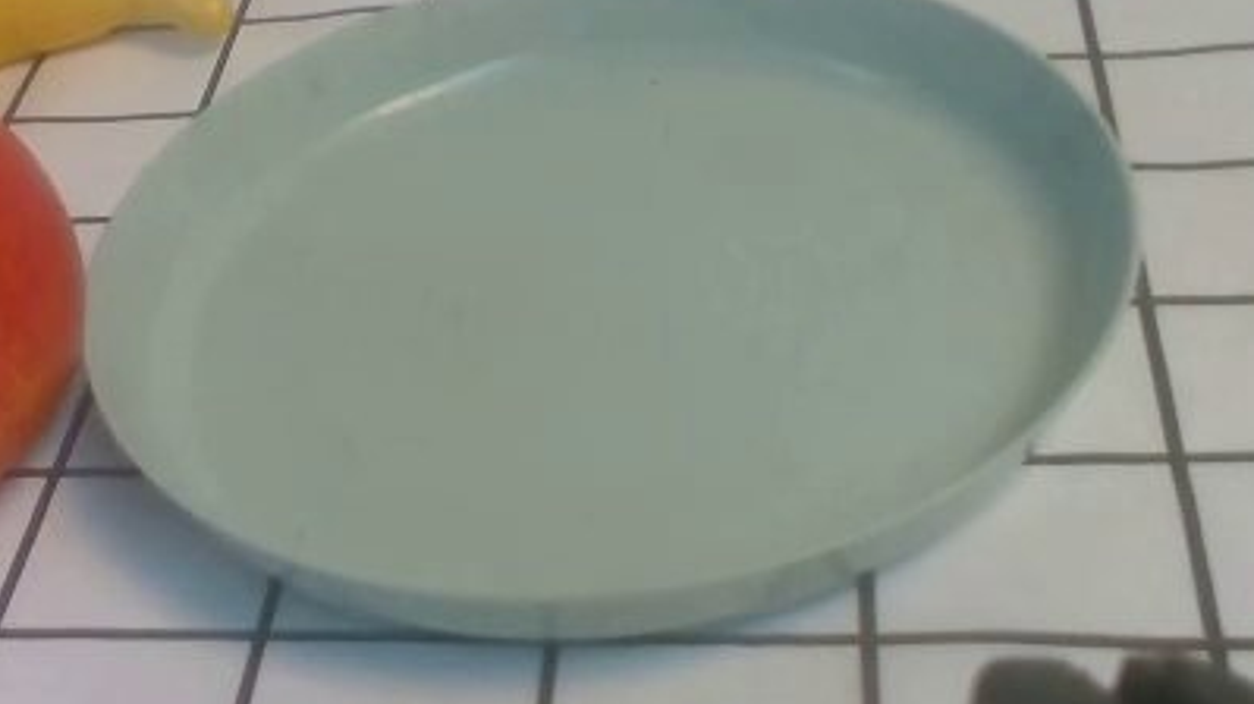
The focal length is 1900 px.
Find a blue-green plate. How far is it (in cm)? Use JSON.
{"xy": [645, 287], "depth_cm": 36.6}
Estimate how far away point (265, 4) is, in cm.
48.9
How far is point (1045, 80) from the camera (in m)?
0.37
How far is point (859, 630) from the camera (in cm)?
29.7
